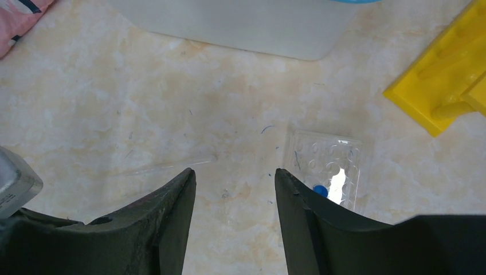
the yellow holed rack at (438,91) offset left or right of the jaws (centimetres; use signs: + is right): +22.8
